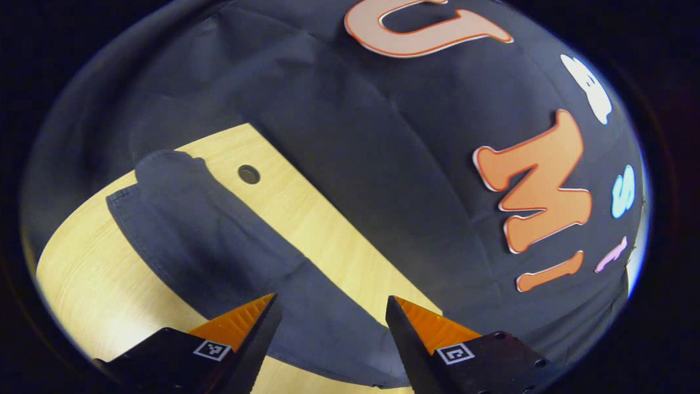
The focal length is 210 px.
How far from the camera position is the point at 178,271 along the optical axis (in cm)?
20.5

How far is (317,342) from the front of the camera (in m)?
0.292

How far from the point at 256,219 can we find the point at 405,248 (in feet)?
1.453

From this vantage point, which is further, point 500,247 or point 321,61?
point 500,247

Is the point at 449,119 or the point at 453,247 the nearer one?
the point at 449,119

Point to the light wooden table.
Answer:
(87,281)

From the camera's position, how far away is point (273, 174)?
510 mm

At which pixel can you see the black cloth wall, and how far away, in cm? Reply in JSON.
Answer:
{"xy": [388, 144], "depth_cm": 45.6}

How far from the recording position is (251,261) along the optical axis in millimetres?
311

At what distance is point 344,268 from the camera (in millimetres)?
491

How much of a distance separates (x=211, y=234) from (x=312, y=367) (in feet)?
1.061

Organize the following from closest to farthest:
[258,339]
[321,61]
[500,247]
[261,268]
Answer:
[258,339], [261,268], [321,61], [500,247]

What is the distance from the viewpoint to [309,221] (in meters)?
0.508

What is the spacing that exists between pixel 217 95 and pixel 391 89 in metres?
0.499

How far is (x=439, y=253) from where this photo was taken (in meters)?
0.570

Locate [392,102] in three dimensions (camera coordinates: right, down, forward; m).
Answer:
(0.092, -0.226, 0.395)

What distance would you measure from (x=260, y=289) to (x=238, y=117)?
0.564 m

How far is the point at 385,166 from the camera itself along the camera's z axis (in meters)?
0.491

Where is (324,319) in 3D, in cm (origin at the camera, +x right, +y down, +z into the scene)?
(-4.7, 27.0, 33.9)
